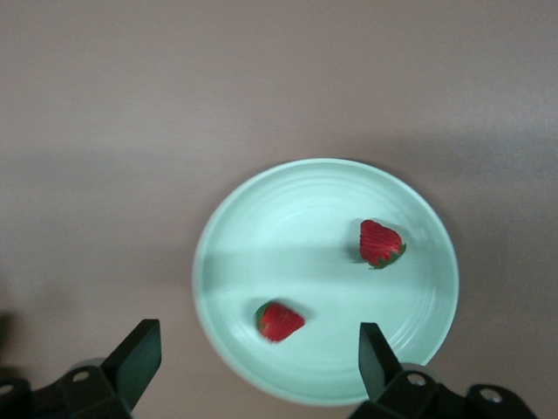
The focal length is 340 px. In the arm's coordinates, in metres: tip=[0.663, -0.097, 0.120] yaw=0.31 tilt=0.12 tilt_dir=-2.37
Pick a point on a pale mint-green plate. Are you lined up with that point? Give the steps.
Pale mint-green plate: at (280, 240)
Where the gripper would land: (284, 269)
Gap right in the image: about -0.003 m
Gap up in the image: about 0.024 m
Image right, in the arm's axes = (cos(yaw), sin(yaw)) = (cos(0.31), sin(0.31)) = (0.952, 0.305)
Image up, in the arm's axes = (-sin(yaw), cos(yaw)) = (-0.305, 0.952)
Move = gap right * image right + gap up * image up = -0.003 * (0.952, 0.305) + 0.024 * (-0.305, 0.952) = (-0.010, 0.022) m
Target = tip + move = (0.663, -0.097) + (-0.010, 0.022) = (0.653, -0.075) m
Length of the move = sqrt((-0.010)^2 + 0.022^2) = 0.024 m
Lined up (within 0.02 m)? 0.024 >= 0.02, so no
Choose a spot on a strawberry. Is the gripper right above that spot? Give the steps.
Strawberry: at (382, 246)
Where the gripper would land: (284, 269)
Gap right in the image: about 0.074 m
Gap up in the image: about 0.024 m
Image right, in the arm's axes = (cos(yaw), sin(yaw)) = (cos(0.31), sin(0.31)) = (0.952, 0.305)
Image up, in the arm's axes = (-sin(yaw), cos(yaw)) = (-0.305, 0.952)
Move = gap right * image right + gap up * image up = 0.074 * (0.952, 0.305) + 0.024 * (-0.305, 0.952) = (0.063, 0.045) m
Target = tip + move = (0.663, -0.097) + (0.063, 0.045) = (0.726, -0.052) m
Length of the move = sqrt(0.063^2 + 0.045^2) = 0.077 m
Lined up (within 0.02 m)? 0.077 >= 0.02, so no
